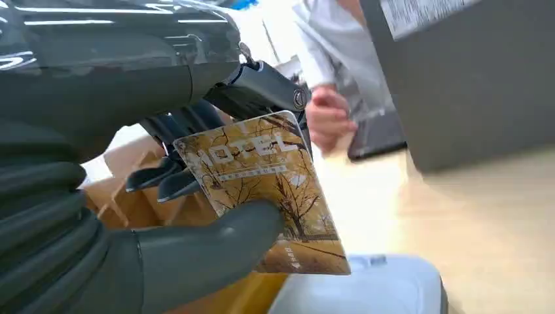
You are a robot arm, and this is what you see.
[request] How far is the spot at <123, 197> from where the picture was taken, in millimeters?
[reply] 202mm.
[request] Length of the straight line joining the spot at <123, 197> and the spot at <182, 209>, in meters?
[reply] 0.044m.
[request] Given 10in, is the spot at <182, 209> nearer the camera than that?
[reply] Yep.
